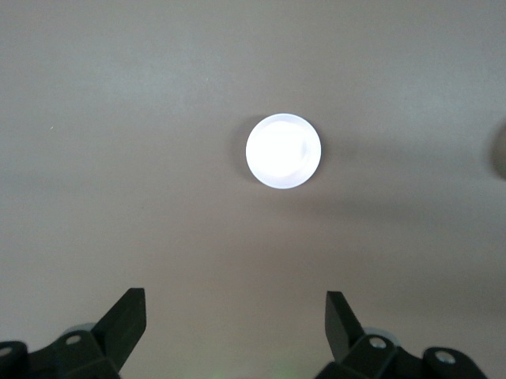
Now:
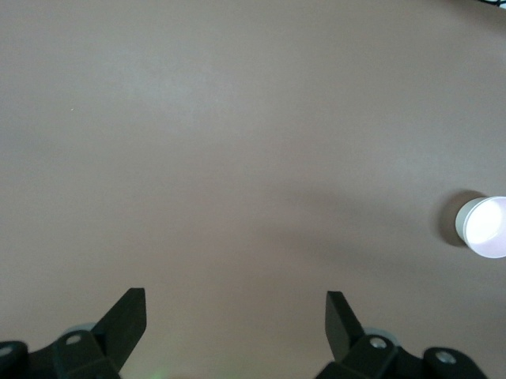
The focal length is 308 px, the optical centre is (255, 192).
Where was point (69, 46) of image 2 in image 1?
[28, 56]
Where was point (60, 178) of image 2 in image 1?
[61, 205]
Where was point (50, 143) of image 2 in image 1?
[41, 170]
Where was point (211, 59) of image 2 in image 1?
[189, 32]
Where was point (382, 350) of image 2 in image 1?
on the gripper
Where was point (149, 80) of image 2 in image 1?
[126, 74]
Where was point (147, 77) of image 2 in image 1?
[123, 71]
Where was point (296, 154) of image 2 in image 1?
[311, 119]
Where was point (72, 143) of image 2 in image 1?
[63, 165]
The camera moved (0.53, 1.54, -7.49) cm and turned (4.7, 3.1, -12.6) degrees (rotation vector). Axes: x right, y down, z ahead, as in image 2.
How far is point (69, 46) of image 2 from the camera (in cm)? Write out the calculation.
In image 1: (28, 56)
Lens distortion: small
Corrected for the turn = (28, 56) rotated by (-4.7, -3.1, 12.6) degrees = (44, 33)
Parallax in x = 44 - 69 = -25 px
Pixels from centre = 44 - 255 = -211 px
Depth = (focal length * move right - pixels from centre * move ahead) / parallax = (308 * 0.53 - (-211) * (-7.49)) / (-25) = (163.24 - 1580.39) / (-25) = -1417.15 / (-25) = 56.7 cm
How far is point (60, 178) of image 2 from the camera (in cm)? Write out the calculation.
In image 1: (61, 205)
Lens distortion: small
Corrected for the turn = (61, 205) rotated by (-4.7, -3.1, 12.6) degrees = (36, 185)
Parallax in x = 36 - 60 = -24 px
Pixels from centre = 36 - 255 = -219 px
Depth = (focal length * move right - pixels from centre * move ahead) / parallax = (308 * 0.53 - (-219) * (-7.49)) / (-24) = (163.24 - 1640.31) / (-24) = -1477.07 / (-24) = 61.5 cm
